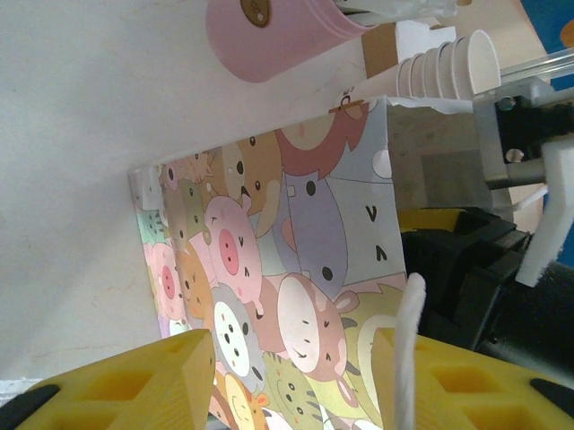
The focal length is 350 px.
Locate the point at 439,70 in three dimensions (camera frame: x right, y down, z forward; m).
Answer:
(0.162, -0.153, 0.372)

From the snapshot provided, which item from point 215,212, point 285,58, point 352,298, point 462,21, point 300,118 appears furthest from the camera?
point 462,21

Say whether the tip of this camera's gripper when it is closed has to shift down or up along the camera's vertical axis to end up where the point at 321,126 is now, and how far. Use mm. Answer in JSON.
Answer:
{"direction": "up", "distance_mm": 66}

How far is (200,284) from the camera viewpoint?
9.31 inches

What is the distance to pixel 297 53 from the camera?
336 millimetres

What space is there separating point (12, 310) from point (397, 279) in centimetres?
28.8

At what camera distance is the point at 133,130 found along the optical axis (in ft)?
1.05

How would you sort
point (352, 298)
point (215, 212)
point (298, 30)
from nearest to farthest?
1. point (352, 298)
2. point (215, 212)
3. point (298, 30)

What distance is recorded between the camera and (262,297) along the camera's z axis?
176 mm

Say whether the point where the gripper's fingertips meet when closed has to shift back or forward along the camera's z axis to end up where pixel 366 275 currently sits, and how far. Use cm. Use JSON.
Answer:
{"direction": "forward", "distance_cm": 2.6}

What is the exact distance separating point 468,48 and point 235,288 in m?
0.34

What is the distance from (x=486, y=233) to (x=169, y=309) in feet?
0.82

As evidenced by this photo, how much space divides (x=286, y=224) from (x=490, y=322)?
0.08m

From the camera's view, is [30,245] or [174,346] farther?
[30,245]

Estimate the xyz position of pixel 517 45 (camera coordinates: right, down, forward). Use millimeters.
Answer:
(514, -378, 778)

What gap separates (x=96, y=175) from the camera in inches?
11.81

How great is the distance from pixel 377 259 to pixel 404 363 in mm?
48

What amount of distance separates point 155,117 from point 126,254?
5.16 inches

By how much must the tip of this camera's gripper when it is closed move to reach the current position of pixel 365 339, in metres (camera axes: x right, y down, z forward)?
(0.027, 0.011, 0.034)

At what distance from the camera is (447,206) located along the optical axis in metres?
0.18

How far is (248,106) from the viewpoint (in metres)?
0.41

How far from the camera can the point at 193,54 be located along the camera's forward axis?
36.0 centimetres

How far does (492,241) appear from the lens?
0.455 ft

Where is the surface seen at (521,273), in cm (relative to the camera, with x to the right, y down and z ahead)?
(8.2, 2.1, 12.3)

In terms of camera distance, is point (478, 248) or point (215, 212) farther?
point (215, 212)

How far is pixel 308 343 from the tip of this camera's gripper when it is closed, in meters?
0.07

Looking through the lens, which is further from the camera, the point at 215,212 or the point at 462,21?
the point at 462,21
